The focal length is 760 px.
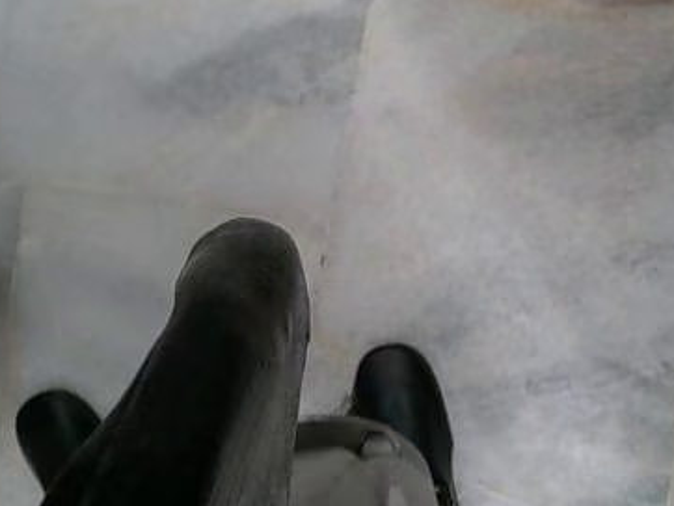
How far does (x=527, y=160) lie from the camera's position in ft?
1.992

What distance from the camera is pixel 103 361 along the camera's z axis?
0.648 meters

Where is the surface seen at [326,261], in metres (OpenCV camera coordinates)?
(-0.007, 0.008, 0.629)

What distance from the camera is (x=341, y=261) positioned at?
2.048ft

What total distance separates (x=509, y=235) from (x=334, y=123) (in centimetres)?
17.5

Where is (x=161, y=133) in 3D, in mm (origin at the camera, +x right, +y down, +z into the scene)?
(-149, -102, 652)

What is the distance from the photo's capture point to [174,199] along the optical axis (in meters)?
0.651

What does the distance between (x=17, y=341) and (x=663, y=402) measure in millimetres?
545

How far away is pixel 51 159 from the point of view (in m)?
0.661

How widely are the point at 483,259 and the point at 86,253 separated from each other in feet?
1.110

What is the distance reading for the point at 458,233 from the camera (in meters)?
0.609

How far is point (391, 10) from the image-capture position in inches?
24.93

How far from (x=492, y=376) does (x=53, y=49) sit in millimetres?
463

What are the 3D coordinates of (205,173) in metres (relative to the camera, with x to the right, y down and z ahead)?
(-0.110, -0.067, 0.649)

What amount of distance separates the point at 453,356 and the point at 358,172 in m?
0.172

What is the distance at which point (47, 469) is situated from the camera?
0.633 meters

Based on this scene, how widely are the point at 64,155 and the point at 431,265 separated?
0.329 metres

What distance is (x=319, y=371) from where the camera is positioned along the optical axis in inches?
24.22
